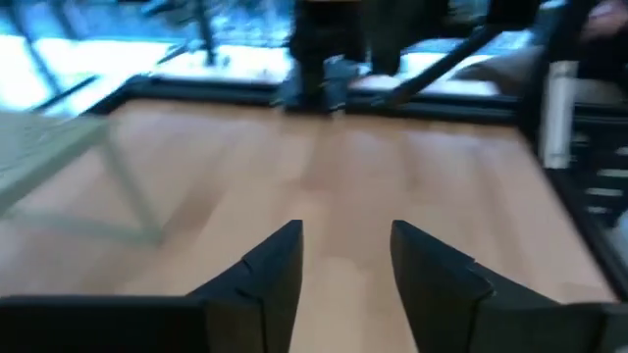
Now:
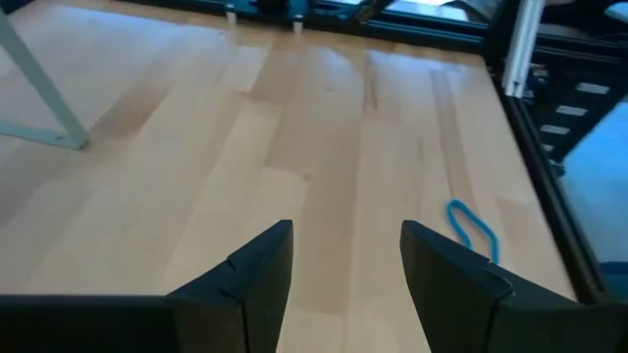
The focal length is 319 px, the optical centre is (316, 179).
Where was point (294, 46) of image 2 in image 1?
[337, 133]
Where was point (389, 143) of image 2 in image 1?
[437, 225]
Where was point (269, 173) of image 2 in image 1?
[326, 262]
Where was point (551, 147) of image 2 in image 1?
[602, 209]
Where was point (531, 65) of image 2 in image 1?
[567, 134]
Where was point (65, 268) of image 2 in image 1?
out of view
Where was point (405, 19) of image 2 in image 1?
[438, 99]
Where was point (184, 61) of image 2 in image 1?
[240, 154]
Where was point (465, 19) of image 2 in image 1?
[495, 94]
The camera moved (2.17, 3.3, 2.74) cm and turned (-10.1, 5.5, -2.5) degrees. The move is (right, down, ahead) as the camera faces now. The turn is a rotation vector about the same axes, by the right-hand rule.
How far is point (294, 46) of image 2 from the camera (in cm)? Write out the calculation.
Same point in image 1: (337, 133)
Lens distortion: small
With the camera's turn undone = (337, 133) rotated by (10.1, -5.5, 2.5) degrees = (310, 74)
Disparity in y = 74 − 46 = 28 px
Pixels from centre = 74 − 179 = -105 px
Depth = (focal length × move down − pixels from centre × move ahead) ÷ disparity = (319 × 3.3 − (-105) × 2.74) ÷ 28 = (1052.7 − (-287.7)) ÷ 28 = 1340.4 ÷ 28 = 47.9 cm
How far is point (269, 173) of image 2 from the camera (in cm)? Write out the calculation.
Same point in image 1: (326, 262)
Lens distortion: small
With the camera's turn undone = (326, 262) rotated by (10.1, -5.5, 2.5) degrees = (293, 204)
Disparity in y = 204 − 173 = 31 px
Pixels from centre = 204 − 179 = 25 px
Depth = (focal length × move down − pixels from centre × move ahead) ÷ disparity = (319 × 3.3 − 25 × 2.74) ÷ 31 = (1052.7 − 68.5) ÷ 31 = 984.2 ÷ 31 = 31.7 cm
